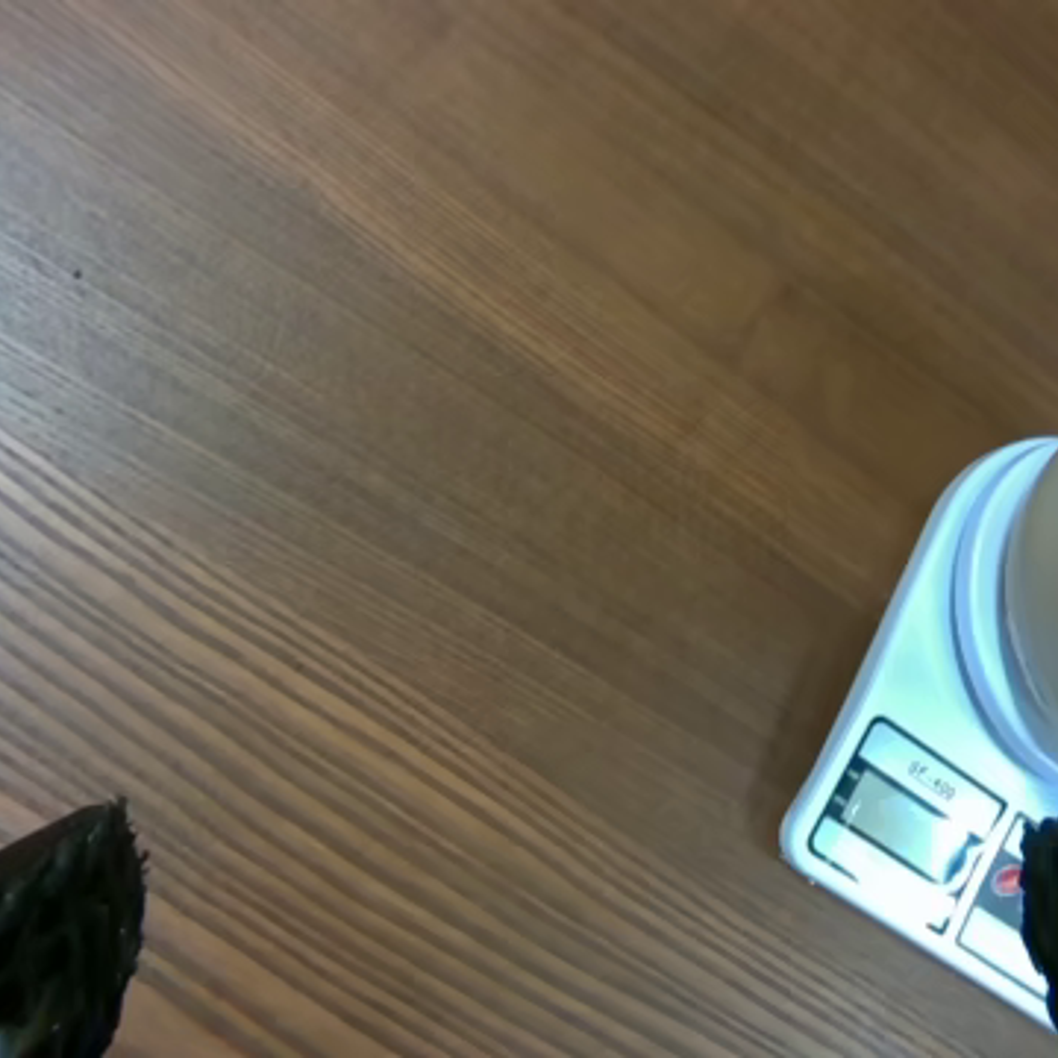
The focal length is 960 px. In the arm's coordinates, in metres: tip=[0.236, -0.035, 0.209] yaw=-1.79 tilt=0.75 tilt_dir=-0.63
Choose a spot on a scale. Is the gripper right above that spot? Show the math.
Scale: pixel (950, 765)
Spot straight below the gripper: (357, 778)
Error right in the image ≈ 0.211 m
Error up in the image ≈ 0.004 m
Image right, in the arm's axes = (cos(yaw), sin(yaw)) = (cos(-1.79), sin(-1.79)) = (-0.217, -0.976)
Image up, in the arm's axes = (-sin(yaw), cos(yaw)) = (0.976, -0.217)
Move = error right × image right + error up × image up = 0.211 × (-0.217, -0.976) + 0.004 × (0.976, -0.217) = (-0.042, -0.207) m
New position = tip + move = (0.236, -0.035) + (-0.042, -0.207) = (0.194, -0.242) m
Length of the move = √((-0.042)² + (-0.207)²) = 0.211 m
Lined up (within 0.02 m)? 0.211 ≥ 0.02, so no
